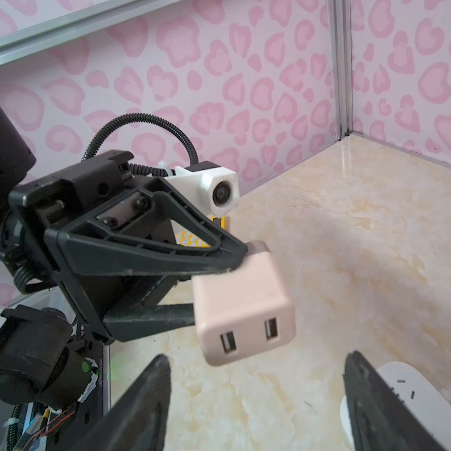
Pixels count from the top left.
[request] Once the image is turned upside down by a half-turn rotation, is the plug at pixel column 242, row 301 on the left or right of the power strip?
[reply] Right.
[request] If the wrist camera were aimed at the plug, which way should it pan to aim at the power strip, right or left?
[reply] Right.
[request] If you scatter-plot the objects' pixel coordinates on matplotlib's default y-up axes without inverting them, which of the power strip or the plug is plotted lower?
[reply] The plug.
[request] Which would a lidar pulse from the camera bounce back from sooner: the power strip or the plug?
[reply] The plug.
